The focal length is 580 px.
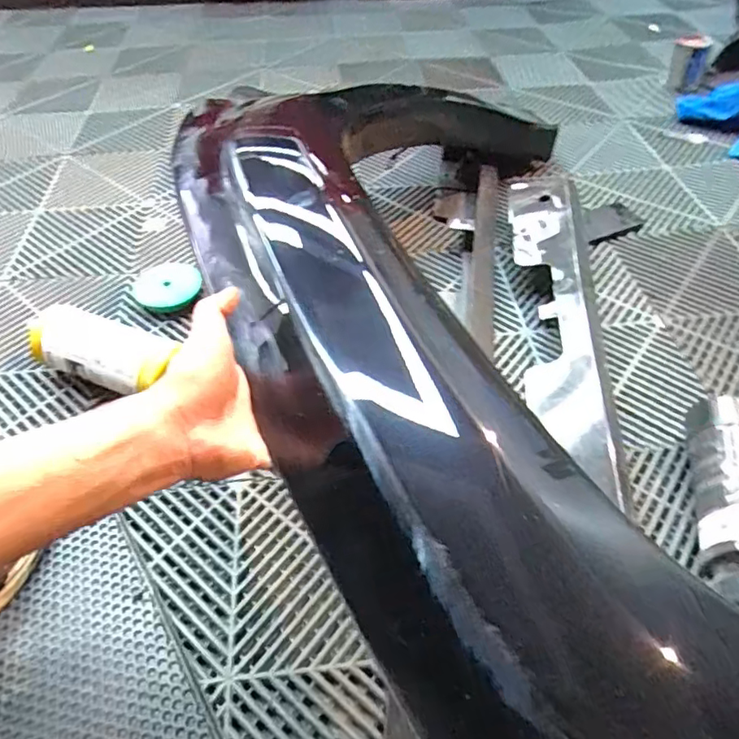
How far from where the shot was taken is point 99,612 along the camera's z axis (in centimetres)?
57.3

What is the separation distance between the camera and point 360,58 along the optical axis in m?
1.471

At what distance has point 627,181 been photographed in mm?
1058

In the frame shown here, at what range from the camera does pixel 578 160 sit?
109.9cm

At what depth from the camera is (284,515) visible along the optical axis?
2.083 feet

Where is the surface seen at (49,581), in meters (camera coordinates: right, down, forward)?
(-0.321, 0.211, 0.588)

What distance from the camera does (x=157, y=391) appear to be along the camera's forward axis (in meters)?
0.345

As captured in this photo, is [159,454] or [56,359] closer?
[159,454]

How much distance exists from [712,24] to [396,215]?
1.278m

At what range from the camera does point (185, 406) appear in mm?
345

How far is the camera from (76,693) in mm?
526

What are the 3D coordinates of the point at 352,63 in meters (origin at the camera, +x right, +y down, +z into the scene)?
(-0.046, -0.826, 1.488)

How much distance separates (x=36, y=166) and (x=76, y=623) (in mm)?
912

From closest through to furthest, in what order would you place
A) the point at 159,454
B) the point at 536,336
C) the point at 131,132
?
1. the point at 159,454
2. the point at 536,336
3. the point at 131,132

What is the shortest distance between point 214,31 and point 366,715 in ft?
5.461

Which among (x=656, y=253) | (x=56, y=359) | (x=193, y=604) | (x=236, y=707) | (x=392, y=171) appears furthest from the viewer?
(x=392, y=171)

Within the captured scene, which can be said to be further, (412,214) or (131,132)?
(131,132)

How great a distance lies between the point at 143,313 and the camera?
2.709 ft

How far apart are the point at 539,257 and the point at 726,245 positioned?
332 millimetres

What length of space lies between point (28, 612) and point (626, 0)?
212.7 centimetres

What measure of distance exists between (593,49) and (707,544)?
4.864 feet

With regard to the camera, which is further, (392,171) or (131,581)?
(392,171)

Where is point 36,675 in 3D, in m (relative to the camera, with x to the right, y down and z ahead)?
(-0.301, 0.274, 0.537)
